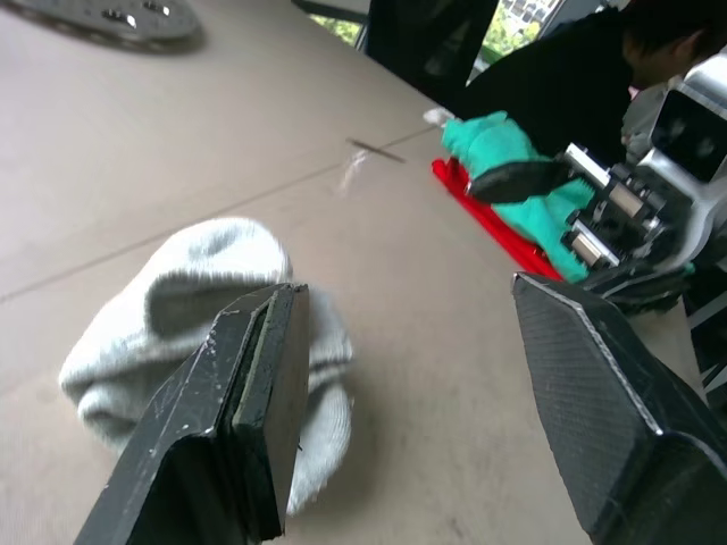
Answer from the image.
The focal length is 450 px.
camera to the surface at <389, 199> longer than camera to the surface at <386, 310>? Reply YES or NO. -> YES.
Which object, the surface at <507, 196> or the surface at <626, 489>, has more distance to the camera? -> The surface at <507, 196>.
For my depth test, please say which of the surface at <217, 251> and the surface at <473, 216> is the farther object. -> The surface at <473, 216>.
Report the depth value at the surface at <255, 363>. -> Approx. 6.7 centimetres.
